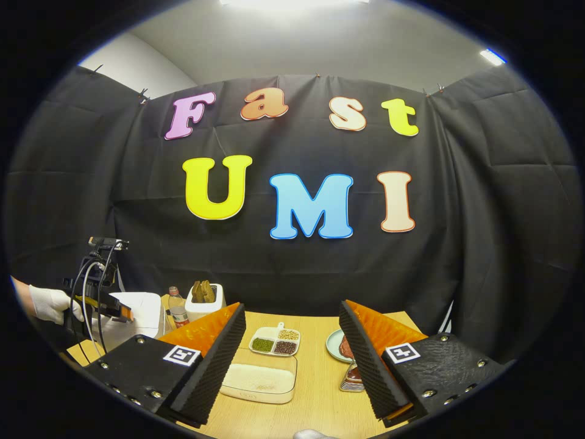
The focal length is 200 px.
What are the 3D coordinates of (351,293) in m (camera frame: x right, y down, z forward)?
(0.255, 0.357, 0.755)

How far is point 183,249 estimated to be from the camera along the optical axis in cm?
78.3

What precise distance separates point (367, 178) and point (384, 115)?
428 mm

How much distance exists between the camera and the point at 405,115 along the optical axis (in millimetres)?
786

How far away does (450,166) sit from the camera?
0.726 meters

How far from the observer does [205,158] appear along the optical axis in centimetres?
78.2

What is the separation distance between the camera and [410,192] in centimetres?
76.4

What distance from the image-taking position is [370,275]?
2.473 feet

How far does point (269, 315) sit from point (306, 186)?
0.603 m

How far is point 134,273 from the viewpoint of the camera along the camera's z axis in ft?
2.524

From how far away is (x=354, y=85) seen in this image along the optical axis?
2.600 ft

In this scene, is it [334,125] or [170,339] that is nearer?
[170,339]

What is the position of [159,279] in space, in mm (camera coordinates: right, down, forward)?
(-679, 345, 790)

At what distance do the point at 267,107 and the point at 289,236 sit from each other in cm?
69.4

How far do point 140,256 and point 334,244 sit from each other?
0.978 m

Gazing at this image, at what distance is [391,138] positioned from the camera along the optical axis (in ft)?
2.552

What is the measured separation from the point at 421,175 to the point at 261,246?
0.824 m

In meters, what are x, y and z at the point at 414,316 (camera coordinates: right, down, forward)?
(0.575, 0.511, 0.682)

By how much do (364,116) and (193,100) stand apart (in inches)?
35.85
